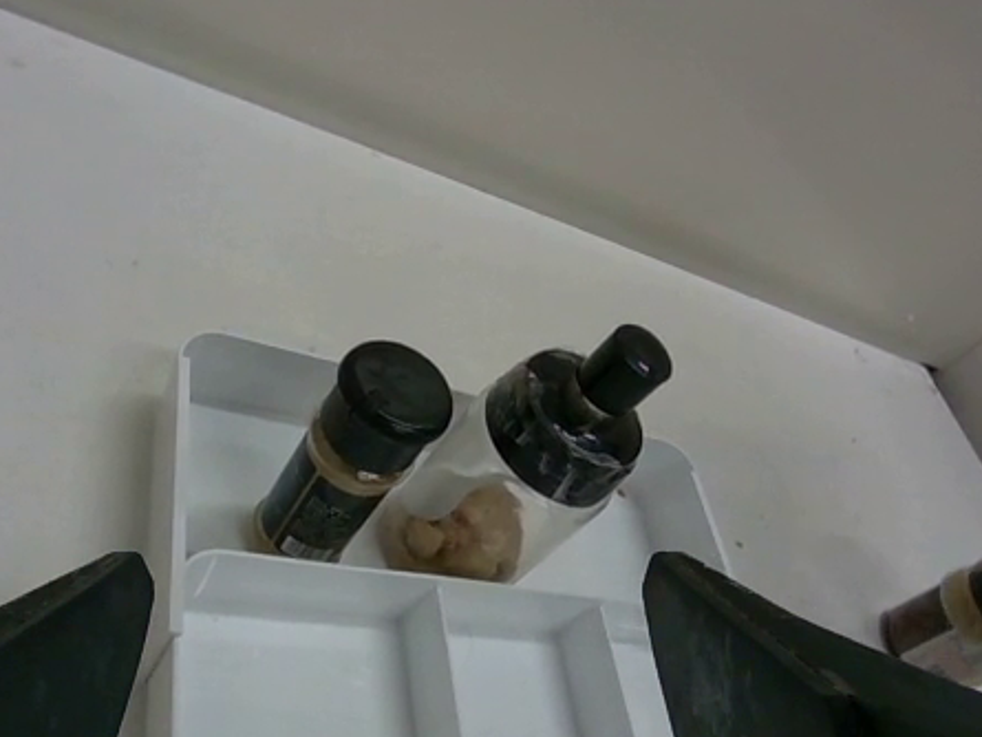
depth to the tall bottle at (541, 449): 0.30 m
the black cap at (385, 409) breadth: 0.04 m
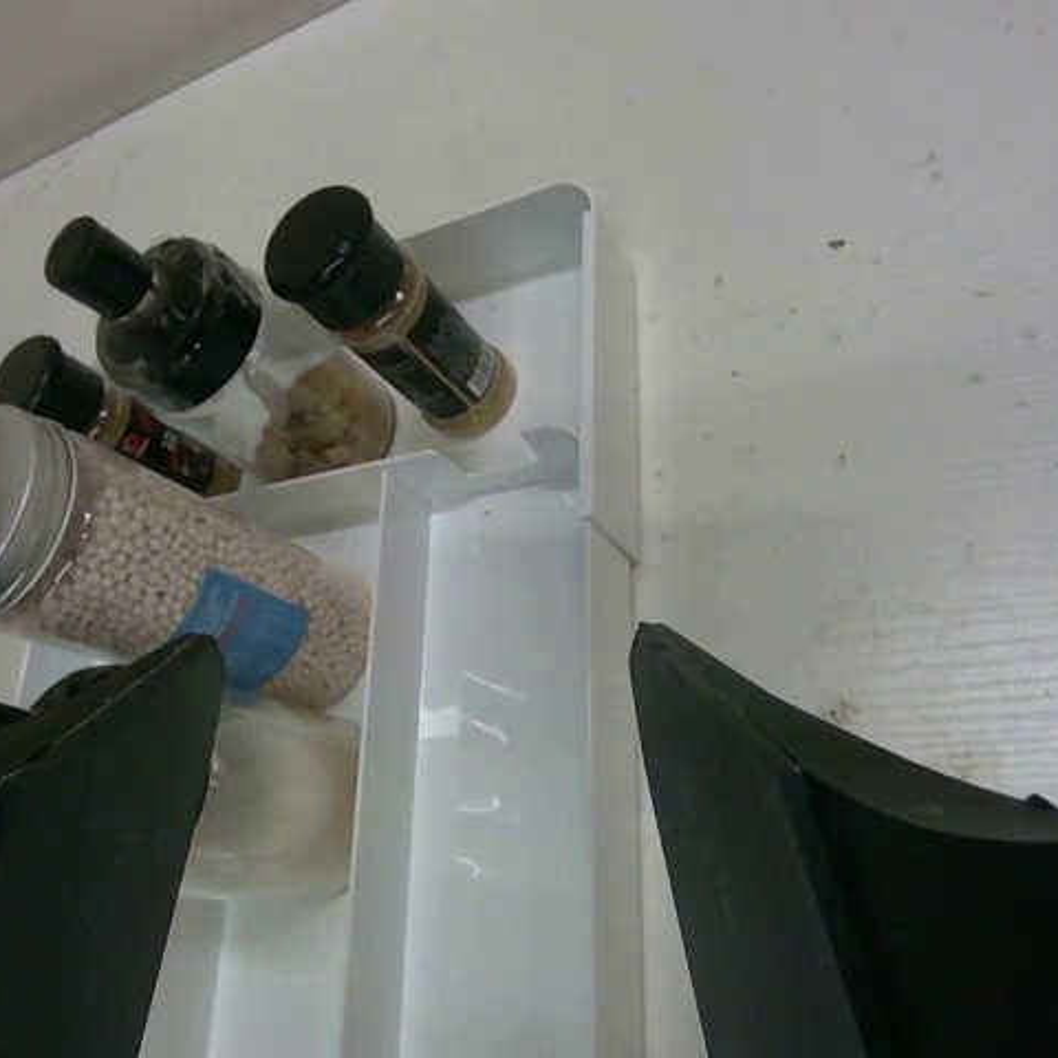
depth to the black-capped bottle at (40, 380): 0.32 m
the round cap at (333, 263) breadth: 0.04 m
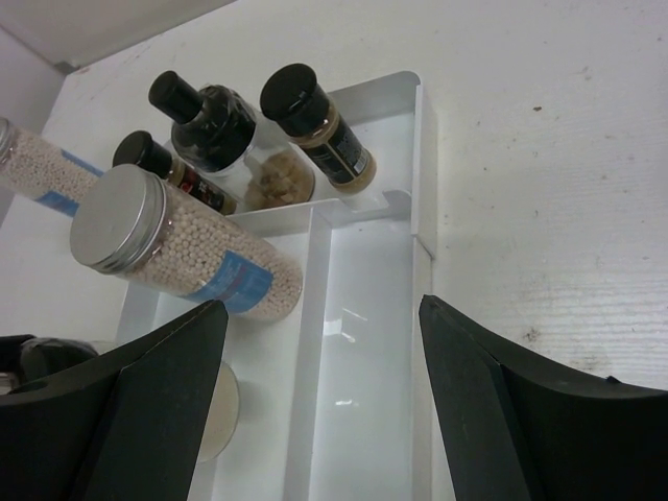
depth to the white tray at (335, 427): 0.27 m
